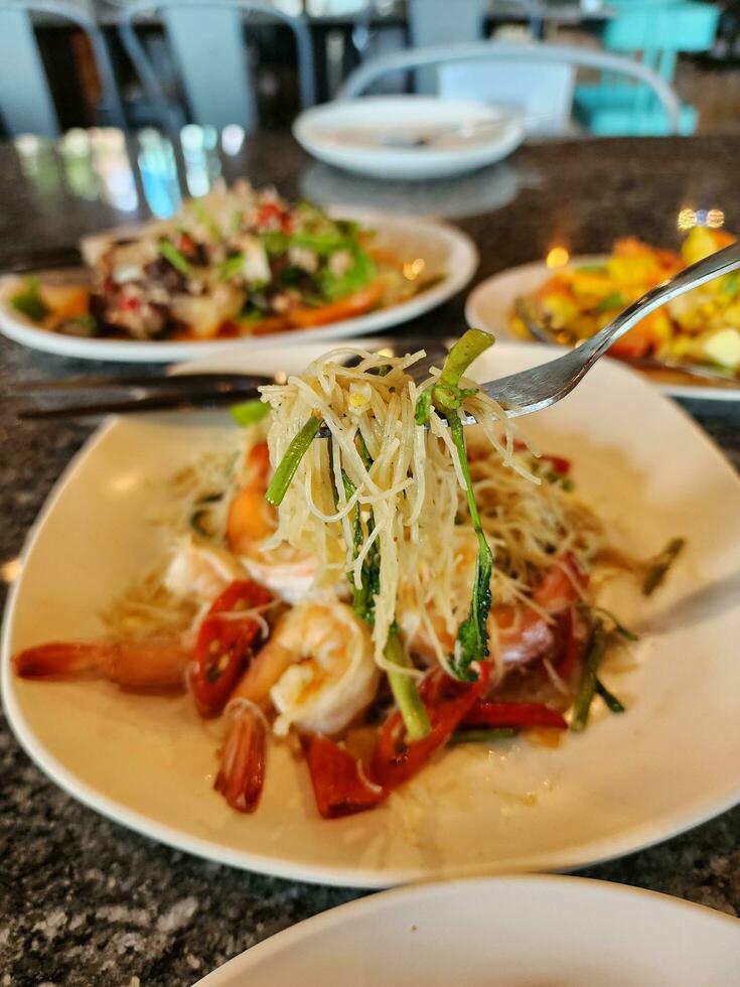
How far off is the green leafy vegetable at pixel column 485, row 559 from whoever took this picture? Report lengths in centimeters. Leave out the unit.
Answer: 28.6
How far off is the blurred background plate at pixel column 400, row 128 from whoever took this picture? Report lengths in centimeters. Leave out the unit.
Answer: 83.9
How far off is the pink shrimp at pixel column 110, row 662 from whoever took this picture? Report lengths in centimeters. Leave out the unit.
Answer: 32.6
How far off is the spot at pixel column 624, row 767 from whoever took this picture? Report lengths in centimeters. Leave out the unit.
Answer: 29.7
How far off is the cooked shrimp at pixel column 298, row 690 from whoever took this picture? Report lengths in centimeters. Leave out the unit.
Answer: 31.7
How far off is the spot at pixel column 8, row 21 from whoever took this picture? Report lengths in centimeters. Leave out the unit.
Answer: 113.6
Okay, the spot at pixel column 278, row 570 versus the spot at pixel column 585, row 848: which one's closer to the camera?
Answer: spot at pixel column 585, row 848
